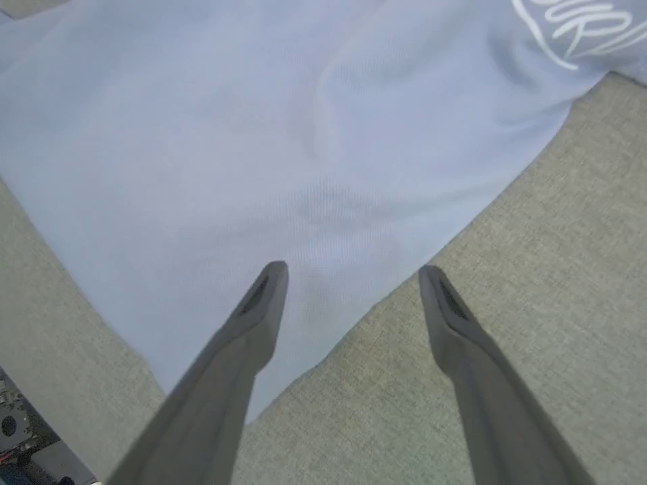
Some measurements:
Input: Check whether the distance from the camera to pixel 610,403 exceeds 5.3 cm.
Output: yes
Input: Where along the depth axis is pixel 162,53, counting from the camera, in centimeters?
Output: The camera is 17.1 cm from pixel 162,53.
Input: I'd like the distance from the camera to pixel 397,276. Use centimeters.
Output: That's 13.4 cm.
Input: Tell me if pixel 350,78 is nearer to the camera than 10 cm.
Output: no
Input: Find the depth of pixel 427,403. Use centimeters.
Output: It's 13.0 cm away.
